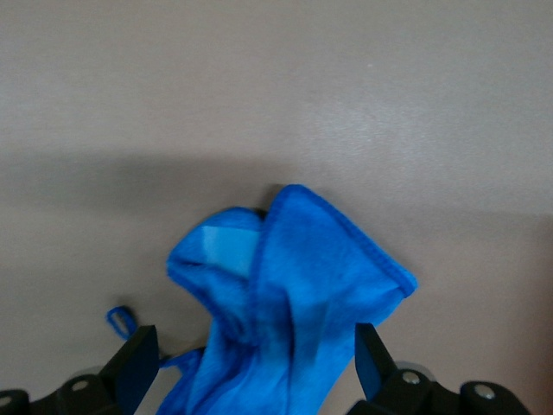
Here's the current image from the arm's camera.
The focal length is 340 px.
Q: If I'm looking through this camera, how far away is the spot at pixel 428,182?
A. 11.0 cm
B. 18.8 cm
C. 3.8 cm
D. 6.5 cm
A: B
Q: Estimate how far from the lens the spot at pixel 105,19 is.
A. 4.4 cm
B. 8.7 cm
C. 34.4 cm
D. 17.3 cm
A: D
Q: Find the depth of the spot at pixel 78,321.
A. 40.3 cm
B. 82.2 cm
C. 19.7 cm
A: C
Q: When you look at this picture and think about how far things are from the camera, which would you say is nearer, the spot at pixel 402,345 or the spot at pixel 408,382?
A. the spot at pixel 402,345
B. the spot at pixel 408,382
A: B
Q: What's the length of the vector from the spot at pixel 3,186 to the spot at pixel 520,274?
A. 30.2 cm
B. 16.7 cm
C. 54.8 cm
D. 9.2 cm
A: A
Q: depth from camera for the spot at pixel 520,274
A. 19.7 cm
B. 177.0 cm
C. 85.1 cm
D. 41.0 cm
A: A
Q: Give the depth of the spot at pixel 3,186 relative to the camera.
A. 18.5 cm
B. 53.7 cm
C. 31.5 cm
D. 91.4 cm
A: A
